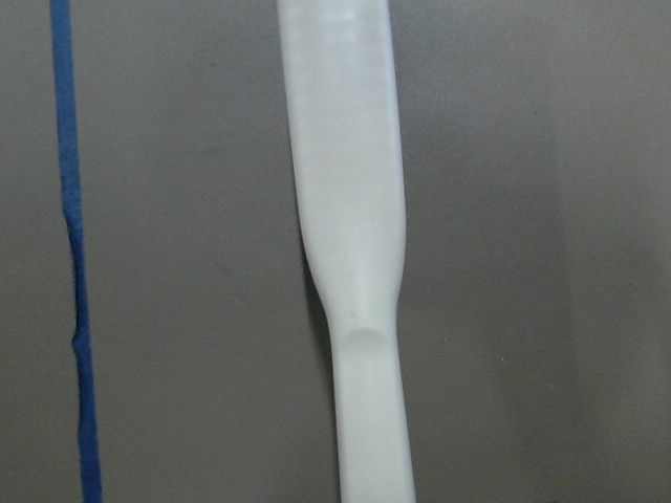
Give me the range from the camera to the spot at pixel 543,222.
22.2 cm
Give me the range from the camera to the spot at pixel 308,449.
22.8 cm
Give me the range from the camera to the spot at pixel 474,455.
22.6 cm
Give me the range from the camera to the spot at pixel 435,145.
22.3 cm
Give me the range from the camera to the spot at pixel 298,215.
22.7 cm
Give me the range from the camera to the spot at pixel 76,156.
22.9 cm
